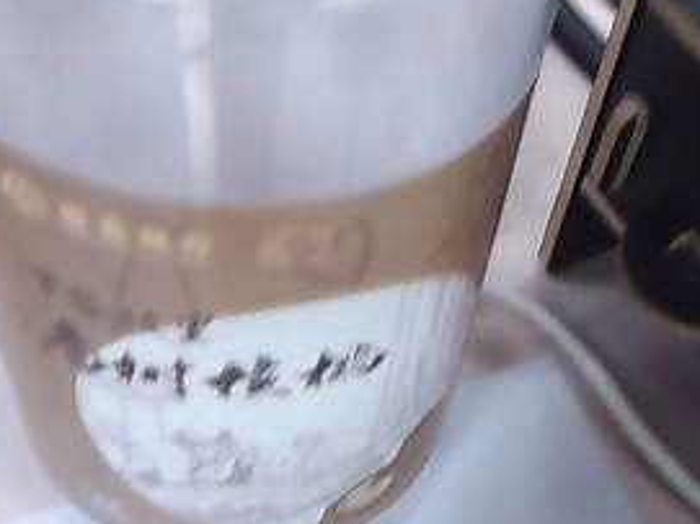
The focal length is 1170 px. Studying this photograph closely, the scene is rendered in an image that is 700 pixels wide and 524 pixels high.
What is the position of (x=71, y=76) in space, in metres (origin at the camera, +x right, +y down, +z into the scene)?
(-0.033, -0.022, 0.148)

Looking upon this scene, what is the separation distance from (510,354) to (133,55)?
0.664 ft

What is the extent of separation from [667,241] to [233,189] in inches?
5.19

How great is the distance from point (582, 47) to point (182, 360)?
247 mm

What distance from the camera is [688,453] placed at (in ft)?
1.020

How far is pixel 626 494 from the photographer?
0.991 feet

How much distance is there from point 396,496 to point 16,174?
13.0 cm

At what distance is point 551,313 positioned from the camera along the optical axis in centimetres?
33.4

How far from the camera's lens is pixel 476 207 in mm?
188

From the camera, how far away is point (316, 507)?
0.793 ft

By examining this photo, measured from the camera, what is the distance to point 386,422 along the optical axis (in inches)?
8.91

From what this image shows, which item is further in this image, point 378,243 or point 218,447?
point 218,447

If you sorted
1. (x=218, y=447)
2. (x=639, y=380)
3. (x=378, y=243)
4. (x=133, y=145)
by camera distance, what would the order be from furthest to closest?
(x=639, y=380), (x=218, y=447), (x=378, y=243), (x=133, y=145)

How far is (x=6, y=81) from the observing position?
0.506 feet

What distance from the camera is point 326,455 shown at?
0.736 ft

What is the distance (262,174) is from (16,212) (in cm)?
4.1

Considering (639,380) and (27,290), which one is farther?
(639,380)

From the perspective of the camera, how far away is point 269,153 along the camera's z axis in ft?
0.508

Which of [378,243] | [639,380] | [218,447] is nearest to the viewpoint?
[378,243]

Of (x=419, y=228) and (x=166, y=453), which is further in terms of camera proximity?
(x=166, y=453)

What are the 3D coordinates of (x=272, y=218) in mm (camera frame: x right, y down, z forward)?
(-11, -6, 164)

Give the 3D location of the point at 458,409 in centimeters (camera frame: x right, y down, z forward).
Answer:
(2.9, 4.0, 31.4)

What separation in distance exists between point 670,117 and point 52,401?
0.147 metres
